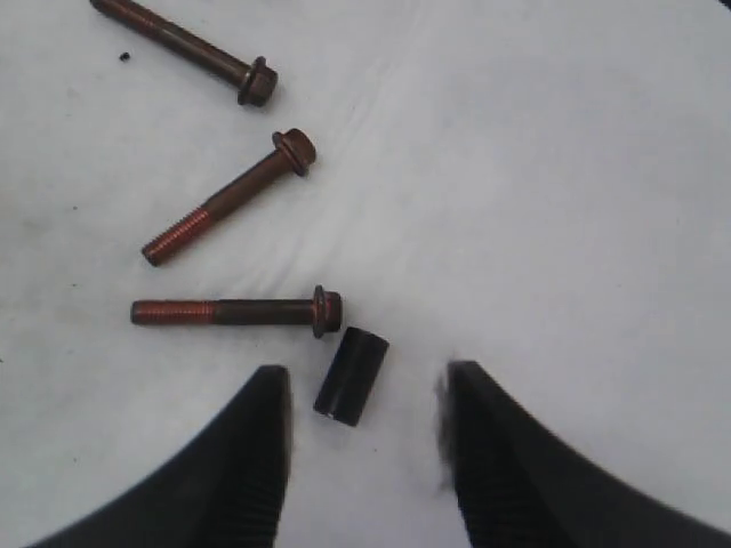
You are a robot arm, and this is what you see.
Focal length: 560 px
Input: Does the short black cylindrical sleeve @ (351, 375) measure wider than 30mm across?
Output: No
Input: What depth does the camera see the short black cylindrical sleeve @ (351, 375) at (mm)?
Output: It's about 209mm away.
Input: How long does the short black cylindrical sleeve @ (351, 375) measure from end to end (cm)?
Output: Roughly 3.4cm at its longest.
